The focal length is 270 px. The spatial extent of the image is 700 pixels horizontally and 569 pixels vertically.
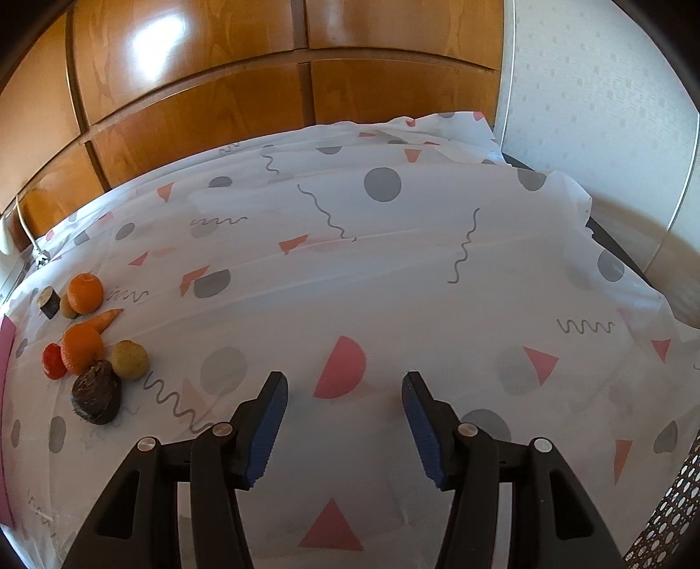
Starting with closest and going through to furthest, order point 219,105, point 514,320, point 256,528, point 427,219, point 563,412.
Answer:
1. point 256,528
2. point 563,412
3. point 514,320
4. point 427,219
5. point 219,105

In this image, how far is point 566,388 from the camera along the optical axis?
11.2 centimetres

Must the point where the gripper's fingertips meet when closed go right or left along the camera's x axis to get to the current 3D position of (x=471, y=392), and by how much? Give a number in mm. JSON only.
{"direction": "right", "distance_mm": 64}

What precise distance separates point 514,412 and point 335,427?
0.091 metres

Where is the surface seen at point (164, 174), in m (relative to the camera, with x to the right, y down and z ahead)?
(-0.278, -0.202, 0.312)

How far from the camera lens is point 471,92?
346 mm

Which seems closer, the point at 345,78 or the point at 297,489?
the point at 297,489

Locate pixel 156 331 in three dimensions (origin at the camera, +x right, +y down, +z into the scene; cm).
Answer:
(-12.9, 1.9, 15.3)

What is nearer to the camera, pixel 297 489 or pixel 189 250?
pixel 297 489

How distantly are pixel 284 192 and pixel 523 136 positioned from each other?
477mm

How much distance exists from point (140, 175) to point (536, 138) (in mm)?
706

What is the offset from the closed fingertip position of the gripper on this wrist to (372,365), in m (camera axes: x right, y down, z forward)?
(0.014, -0.006, 0.005)

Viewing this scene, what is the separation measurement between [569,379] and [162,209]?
411 millimetres

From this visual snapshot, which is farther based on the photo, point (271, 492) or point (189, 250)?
point (189, 250)

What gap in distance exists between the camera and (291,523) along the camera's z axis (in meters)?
0.084

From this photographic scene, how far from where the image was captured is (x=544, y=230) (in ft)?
0.595

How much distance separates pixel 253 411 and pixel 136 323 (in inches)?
5.72

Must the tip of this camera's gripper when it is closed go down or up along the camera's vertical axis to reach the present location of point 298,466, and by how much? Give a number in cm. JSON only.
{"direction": "down", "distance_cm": 3.4}

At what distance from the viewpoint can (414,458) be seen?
0.334 feet

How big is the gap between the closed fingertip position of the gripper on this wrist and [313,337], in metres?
0.031

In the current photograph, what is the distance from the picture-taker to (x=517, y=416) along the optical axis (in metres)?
0.108

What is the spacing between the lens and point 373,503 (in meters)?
0.090

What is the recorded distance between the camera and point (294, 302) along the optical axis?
163 mm

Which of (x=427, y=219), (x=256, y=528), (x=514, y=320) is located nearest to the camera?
(x=256, y=528)

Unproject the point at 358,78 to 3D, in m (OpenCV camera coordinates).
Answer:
(0.023, -0.355, 0.311)

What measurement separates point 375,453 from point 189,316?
14.2 cm

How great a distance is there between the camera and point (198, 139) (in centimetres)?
31.9
